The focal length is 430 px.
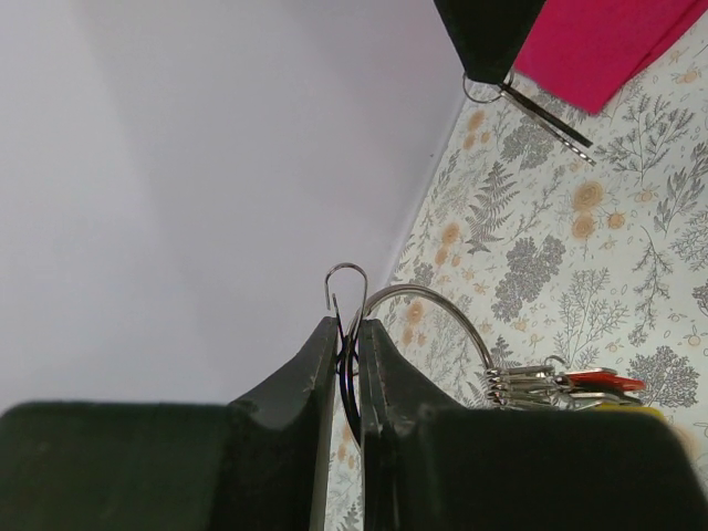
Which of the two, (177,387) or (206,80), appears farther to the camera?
(177,387)

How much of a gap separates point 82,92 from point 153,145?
4.26 inches

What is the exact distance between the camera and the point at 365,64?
29.39 inches

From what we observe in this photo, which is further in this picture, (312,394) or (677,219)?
(677,219)

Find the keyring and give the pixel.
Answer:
[441, 301]

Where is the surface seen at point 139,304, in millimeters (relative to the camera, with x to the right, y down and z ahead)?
(-347, 53, 685)

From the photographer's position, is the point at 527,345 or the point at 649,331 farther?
the point at 527,345

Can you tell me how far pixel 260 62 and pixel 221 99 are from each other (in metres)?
0.086

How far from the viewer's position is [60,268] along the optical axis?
24.59 inches

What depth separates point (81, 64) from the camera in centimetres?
58.0

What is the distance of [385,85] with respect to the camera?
2.530 feet

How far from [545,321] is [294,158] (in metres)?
0.472

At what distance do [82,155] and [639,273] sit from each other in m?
0.724

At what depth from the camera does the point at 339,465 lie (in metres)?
0.787

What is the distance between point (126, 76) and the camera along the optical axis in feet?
1.986

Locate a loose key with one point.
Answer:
[542,116]

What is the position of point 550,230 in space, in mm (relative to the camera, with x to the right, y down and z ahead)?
(251, -53, 556)

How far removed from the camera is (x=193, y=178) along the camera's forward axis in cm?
67.4

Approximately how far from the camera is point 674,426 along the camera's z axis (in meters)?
0.379
